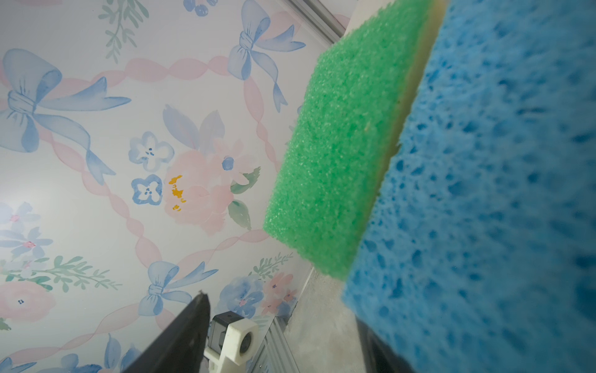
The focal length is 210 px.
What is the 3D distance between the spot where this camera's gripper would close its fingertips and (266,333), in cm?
70.0

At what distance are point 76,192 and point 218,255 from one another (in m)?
0.301

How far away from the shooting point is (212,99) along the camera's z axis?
1.438 feet

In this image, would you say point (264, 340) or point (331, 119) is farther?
point (264, 340)

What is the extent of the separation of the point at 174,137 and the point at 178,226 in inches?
7.21

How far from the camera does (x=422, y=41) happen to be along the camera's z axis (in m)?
0.079

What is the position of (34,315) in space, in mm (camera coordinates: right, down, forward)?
(-490, 239, 412)

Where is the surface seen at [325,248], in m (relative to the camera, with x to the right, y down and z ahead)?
(0.017, 0.023, 0.084)

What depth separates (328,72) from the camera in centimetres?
12.1

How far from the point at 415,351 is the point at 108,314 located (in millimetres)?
631

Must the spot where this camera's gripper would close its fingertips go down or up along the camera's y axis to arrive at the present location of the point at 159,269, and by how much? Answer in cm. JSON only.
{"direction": "down", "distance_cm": 12.7}

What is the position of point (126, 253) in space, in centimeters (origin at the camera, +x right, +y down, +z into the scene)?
(-32.7, 13.2, 44.2)

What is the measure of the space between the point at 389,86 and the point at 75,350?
2.426 ft

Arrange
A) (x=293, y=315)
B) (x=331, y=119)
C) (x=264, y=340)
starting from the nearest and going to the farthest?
(x=331, y=119), (x=293, y=315), (x=264, y=340)

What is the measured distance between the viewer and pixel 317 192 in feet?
0.317

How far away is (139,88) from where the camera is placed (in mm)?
383

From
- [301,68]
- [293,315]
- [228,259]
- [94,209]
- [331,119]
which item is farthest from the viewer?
[293,315]

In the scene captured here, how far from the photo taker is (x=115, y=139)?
0.385 m

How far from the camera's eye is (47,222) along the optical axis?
14.69 inches

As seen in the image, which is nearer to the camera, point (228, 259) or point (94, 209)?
point (94, 209)

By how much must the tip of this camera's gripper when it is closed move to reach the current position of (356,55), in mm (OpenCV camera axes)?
(39, -113, 11)

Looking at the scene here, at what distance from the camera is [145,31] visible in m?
0.370

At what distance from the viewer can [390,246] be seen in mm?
64

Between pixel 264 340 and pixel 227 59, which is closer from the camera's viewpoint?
pixel 227 59

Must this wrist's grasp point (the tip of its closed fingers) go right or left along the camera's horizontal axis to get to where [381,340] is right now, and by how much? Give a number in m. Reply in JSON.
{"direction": "right", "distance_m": 0.031}

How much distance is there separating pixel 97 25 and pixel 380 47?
468mm

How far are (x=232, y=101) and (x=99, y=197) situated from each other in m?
0.310
